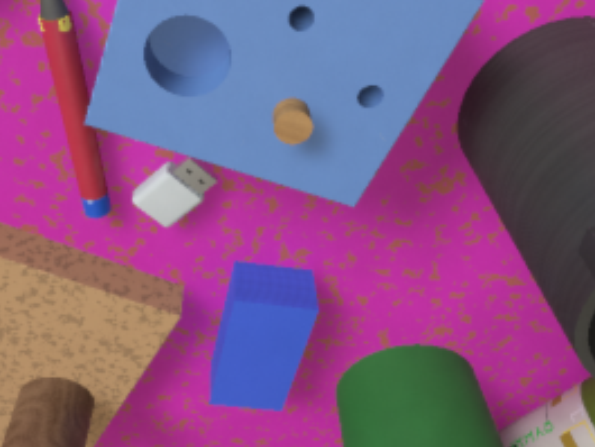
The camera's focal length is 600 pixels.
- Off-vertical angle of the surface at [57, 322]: 90°
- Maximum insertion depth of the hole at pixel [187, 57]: 11 mm
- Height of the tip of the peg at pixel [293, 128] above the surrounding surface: 7 mm
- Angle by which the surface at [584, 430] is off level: 88°
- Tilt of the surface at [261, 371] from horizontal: 0°
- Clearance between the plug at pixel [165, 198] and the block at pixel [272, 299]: 35 mm
